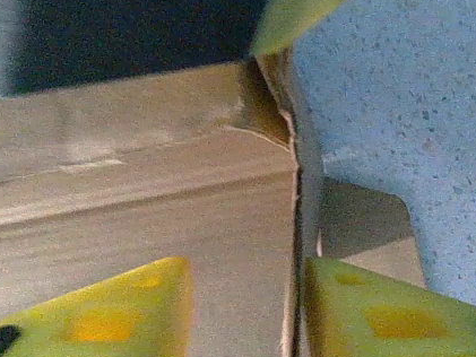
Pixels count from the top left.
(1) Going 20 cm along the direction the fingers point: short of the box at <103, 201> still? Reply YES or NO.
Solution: NO.
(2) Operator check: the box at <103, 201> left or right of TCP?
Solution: Left.
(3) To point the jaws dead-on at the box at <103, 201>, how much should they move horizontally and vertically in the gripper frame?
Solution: 8.1 cm left, then 8.5 cm down.
